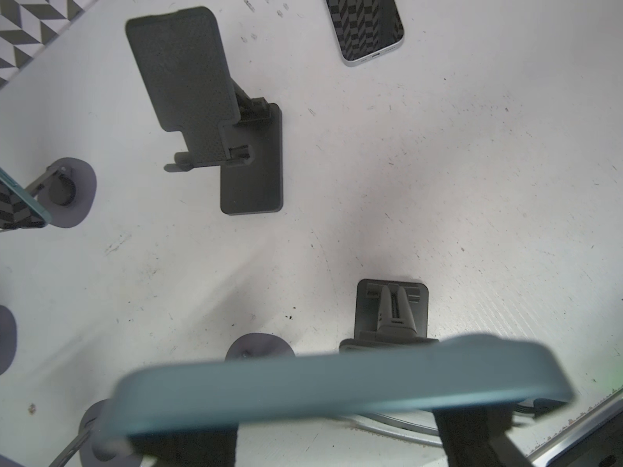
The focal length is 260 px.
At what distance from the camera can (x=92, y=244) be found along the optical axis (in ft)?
1.13

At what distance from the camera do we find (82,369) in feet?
1.08

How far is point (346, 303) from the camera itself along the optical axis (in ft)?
0.89

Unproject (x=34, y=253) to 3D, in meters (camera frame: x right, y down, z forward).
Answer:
(-0.356, 0.024, 0.361)

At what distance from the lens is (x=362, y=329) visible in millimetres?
261

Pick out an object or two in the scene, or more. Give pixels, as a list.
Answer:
- stand [392,311]

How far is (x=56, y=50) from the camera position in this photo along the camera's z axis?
0.39 meters

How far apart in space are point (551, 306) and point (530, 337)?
3.4cm

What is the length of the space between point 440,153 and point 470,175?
0.04 m

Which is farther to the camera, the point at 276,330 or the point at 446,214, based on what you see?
the point at 276,330

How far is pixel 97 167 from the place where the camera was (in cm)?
35.5

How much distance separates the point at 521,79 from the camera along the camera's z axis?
262 mm

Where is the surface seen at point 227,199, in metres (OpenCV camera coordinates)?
(-0.094, -0.036, 0.307)

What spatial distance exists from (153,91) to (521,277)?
360 mm

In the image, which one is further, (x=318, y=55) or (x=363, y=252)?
(x=318, y=55)

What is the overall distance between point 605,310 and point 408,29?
0.33 meters

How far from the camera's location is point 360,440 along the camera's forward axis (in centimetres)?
25.3
